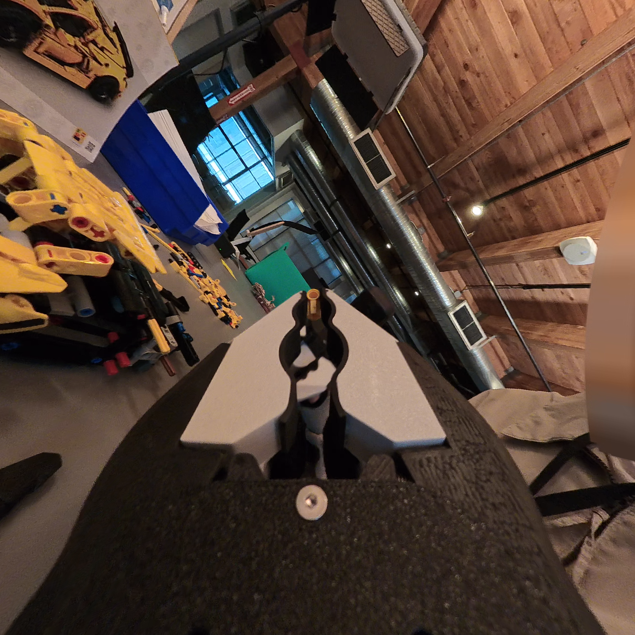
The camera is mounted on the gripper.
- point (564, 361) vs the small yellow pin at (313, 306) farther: Point (564, 361)
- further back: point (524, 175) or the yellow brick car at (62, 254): Point (524, 175)
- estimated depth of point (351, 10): 25 in
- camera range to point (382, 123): 150 in
